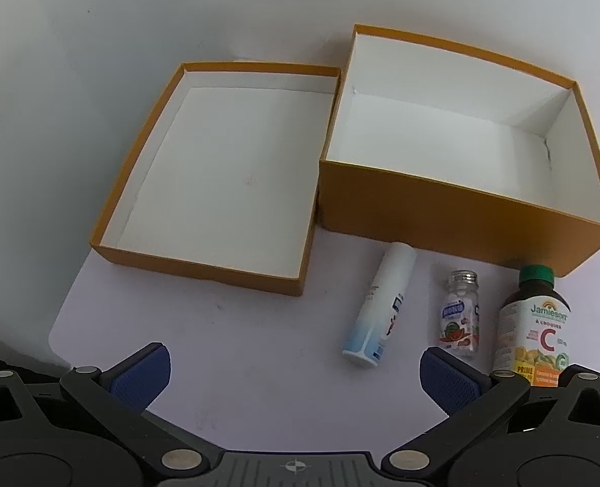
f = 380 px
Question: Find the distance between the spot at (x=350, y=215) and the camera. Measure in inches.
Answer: It's about 14.9in away.

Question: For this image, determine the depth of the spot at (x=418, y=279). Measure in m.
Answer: 0.382m or so.

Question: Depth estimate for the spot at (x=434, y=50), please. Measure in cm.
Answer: Looks like 40.1cm.

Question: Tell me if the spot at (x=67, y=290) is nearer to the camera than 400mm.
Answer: nope

